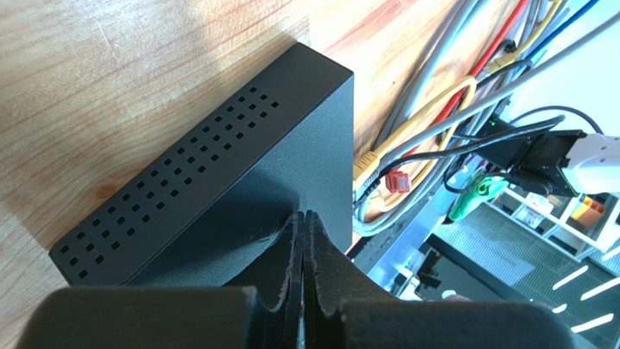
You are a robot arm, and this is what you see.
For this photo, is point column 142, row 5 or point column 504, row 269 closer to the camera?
point column 142, row 5
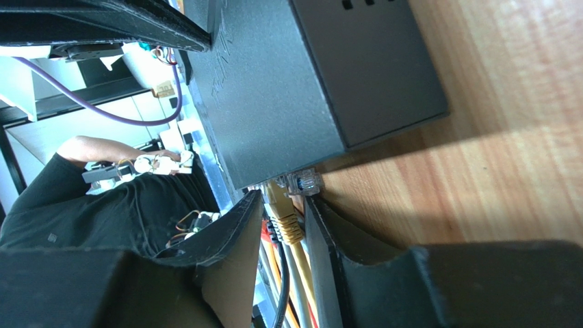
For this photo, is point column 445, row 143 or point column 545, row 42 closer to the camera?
point column 545, row 42
